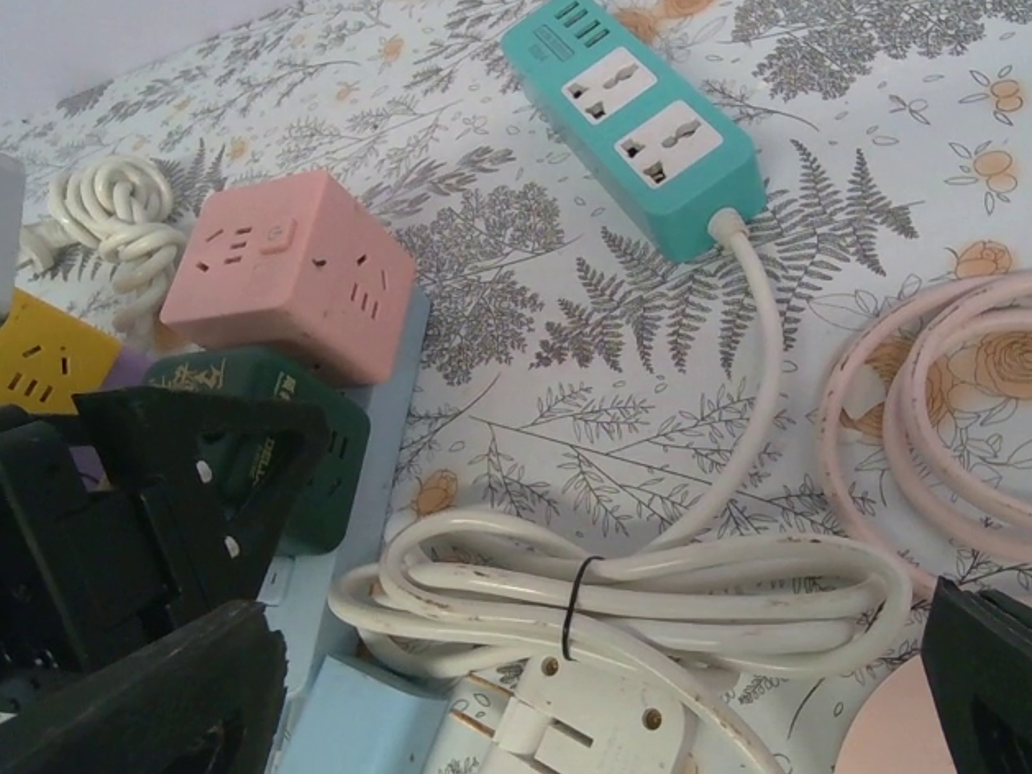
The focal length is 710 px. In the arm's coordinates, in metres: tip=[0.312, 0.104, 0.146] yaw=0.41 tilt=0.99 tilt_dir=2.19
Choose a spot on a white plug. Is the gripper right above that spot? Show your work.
White plug: at (588, 723)
Where the gripper would land: (745, 709)
Error right in the image: about -0.050 m
Error up in the image: about -0.001 m
Image right, in the arm's axes = (cos(yaw), sin(yaw)) = (cos(0.41), sin(0.41)) = (0.917, 0.399)
Image up, in the arm's axes = (-sin(yaw), cos(yaw)) = (-0.399, 0.917)
Move = error right * image right + error up * image up = -0.050 * (0.917, 0.399) + (-0.001) * (-0.399, 0.917) = (-0.045, -0.021) m
Goal = tip + move = (0.312, 0.104) + (-0.045, -0.021) = (0.267, 0.083) m
Distance to move = sqrt((-0.045)^2 + (-0.021)^2) = 0.050 m
Lined up (within 0.02 m)? 0.050 >= 0.02, so no
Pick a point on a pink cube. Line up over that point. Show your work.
Pink cube: at (297, 273)
Where the gripper would land: (745, 709)
Error right in the image: about -0.126 m
Error up in the image: about 0.131 m
Image right, in the arm's axes = (cos(yaw), sin(yaw)) = (cos(0.41), sin(0.41)) = (0.917, 0.399)
Image up, in the arm's axes = (-sin(yaw), cos(yaw)) = (-0.399, 0.917)
Move = error right * image right + error up * image up = -0.126 * (0.917, 0.399) + 0.131 * (-0.399, 0.917) = (-0.168, 0.070) m
Goal = tip + move = (0.312, 0.104) + (-0.168, 0.070) = (0.144, 0.174) m
Distance to move = sqrt((-0.168)^2 + 0.070^2) = 0.182 m
Lined up before the move (within 0.02 m)? 0.182 >= 0.02, so no
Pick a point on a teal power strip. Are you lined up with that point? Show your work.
Teal power strip: at (660, 146)
Where the gripper would land: (745, 709)
Error right in the image: about -0.013 m
Error up in the image: about 0.203 m
Image right, in the arm's axes = (cos(yaw), sin(yaw)) = (cos(0.41), sin(0.41)) = (0.917, 0.399)
Image up, in the arm's axes = (-sin(yaw), cos(yaw)) = (-0.399, 0.917)
Move = error right * image right + error up * image up = -0.013 * (0.917, 0.399) + 0.203 * (-0.399, 0.917) = (-0.093, 0.181) m
Goal = tip + move = (0.312, 0.104) + (-0.093, 0.181) = (0.219, 0.285) m
Distance to move = sqrt((-0.093)^2 + 0.181^2) = 0.203 m
Lined up (within 0.02 m)? 0.203 >= 0.02, so no
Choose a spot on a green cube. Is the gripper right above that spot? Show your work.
Green cube: at (250, 371)
Where the gripper would land: (745, 709)
Error right in the image: about -0.137 m
Error up in the image: about 0.096 m
Image right, in the arm's axes = (cos(yaw), sin(yaw)) = (cos(0.41), sin(0.41)) = (0.917, 0.399)
Image up, in the arm's axes = (-sin(yaw), cos(yaw)) = (-0.399, 0.917)
Move = error right * image right + error up * image up = -0.137 * (0.917, 0.399) + 0.096 * (-0.399, 0.917) = (-0.164, 0.033) m
Goal = tip + move = (0.312, 0.104) + (-0.164, 0.033) = (0.148, 0.137) m
Distance to move = sqrt((-0.164)^2 + 0.033^2) = 0.167 m
Lined up (within 0.02 m)? 0.167 >= 0.02, so no
